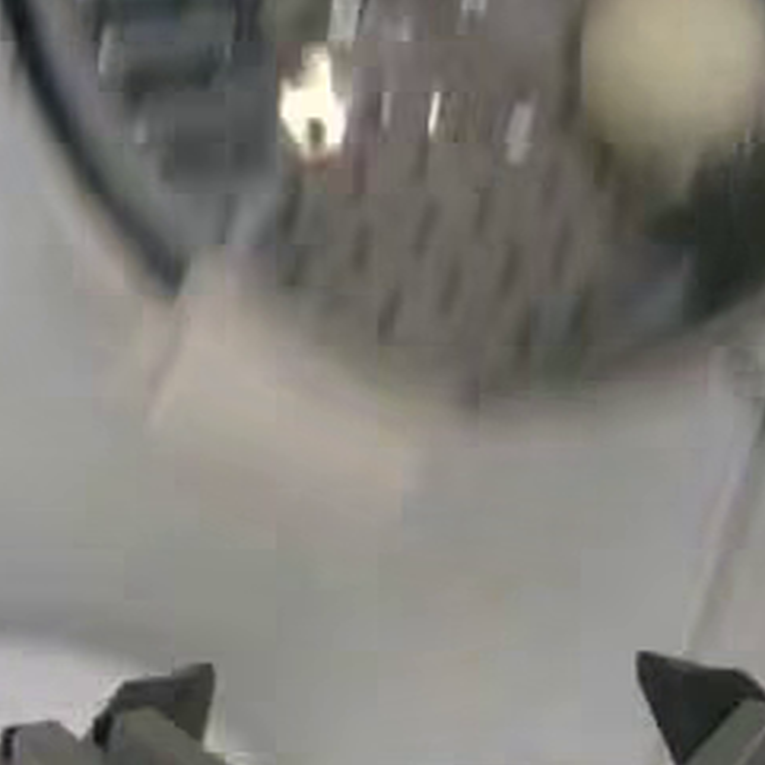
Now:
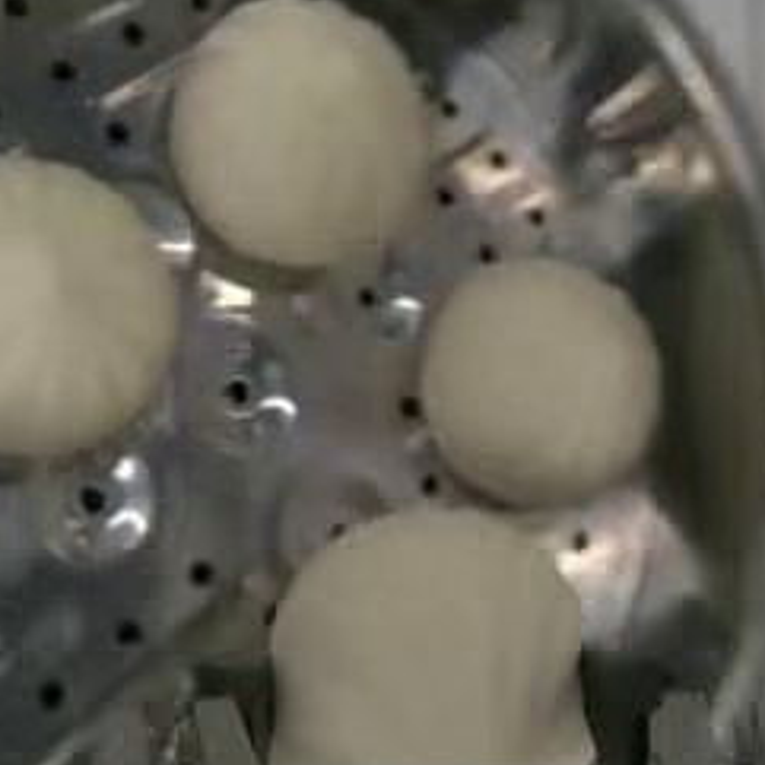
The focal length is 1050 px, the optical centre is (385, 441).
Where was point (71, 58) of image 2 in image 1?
out of view
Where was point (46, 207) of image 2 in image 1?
out of view
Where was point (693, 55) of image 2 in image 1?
out of view
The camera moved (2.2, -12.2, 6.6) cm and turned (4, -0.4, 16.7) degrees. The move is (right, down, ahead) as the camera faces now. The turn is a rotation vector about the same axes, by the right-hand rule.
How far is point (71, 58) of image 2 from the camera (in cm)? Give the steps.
Match in image 1: out of view, so can't triangulate
Depth ≈ 29.9 cm
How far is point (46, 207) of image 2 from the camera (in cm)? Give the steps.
Match in image 1: out of view, so can't triangulate
Depth ≈ 24.1 cm
